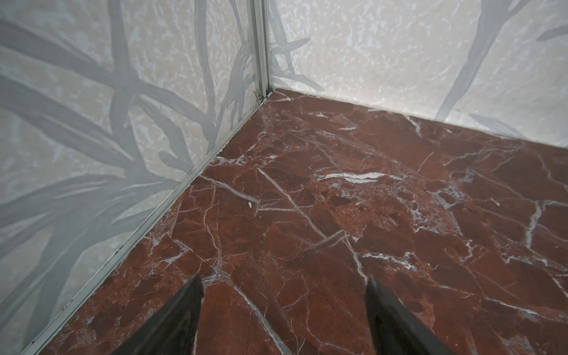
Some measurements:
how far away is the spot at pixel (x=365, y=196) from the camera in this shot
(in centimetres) 27.3
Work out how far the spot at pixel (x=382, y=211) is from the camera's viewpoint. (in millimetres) 258
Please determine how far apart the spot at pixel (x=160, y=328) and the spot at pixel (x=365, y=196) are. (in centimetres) 25.9
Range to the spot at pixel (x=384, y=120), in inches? 14.9
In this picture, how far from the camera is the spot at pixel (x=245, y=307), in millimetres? 195
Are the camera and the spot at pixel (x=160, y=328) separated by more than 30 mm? Yes.
